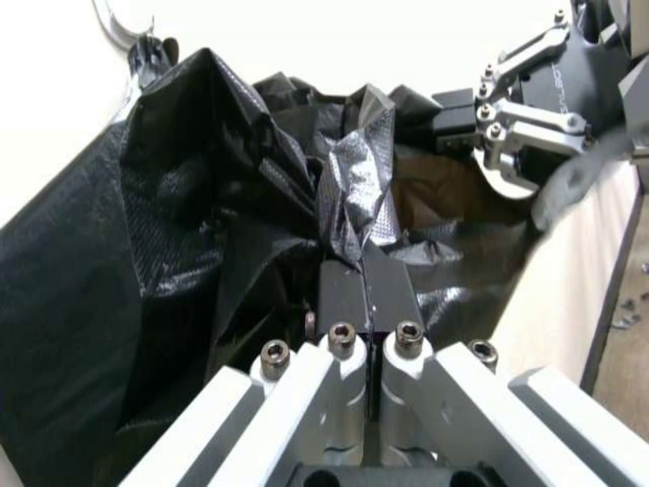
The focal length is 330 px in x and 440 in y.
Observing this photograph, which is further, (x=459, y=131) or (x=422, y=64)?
(x=422, y=64)

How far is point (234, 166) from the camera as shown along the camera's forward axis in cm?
14.9

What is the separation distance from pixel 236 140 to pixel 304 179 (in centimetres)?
3.2

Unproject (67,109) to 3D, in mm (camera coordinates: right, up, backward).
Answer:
(-169, 66, -214)

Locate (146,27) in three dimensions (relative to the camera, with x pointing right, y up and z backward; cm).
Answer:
(-13.2, 12.0, -24.2)

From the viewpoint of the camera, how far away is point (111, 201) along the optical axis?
0.20m

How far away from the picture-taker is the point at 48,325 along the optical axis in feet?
0.58

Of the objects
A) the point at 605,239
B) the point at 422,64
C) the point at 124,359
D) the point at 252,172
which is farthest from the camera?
the point at 605,239

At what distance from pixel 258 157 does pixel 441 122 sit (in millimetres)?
132

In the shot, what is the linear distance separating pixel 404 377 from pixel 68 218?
195 millimetres

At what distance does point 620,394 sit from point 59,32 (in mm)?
1204

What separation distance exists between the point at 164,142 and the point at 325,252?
0.08 meters

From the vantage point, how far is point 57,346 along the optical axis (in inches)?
6.94

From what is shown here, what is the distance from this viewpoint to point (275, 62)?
1.040ft

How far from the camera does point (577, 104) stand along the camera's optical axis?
180 mm

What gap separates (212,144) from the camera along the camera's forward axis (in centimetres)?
14.8

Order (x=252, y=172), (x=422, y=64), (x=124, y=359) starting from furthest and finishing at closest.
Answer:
1. (x=422, y=64)
2. (x=124, y=359)
3. (x=252, y=172)

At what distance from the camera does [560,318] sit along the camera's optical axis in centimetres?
75.3

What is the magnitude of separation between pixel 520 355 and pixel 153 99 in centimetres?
67.1

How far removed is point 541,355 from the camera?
0.67 metres

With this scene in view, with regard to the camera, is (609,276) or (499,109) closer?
(499,109)

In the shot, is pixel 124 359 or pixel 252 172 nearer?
pixel 252 172

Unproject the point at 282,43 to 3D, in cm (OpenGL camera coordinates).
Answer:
(-4.2, 14.8, -32.4)
